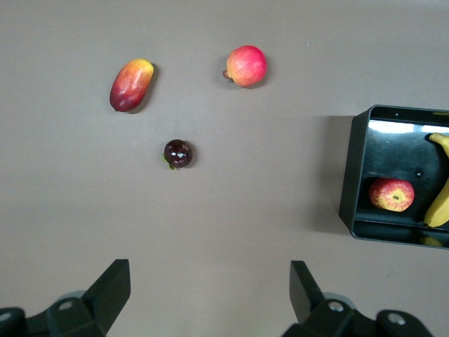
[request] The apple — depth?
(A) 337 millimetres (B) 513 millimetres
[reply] (B)
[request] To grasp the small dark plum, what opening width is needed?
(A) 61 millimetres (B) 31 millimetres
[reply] (A)
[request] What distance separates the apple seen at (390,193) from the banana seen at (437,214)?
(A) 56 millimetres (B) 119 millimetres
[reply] (B)
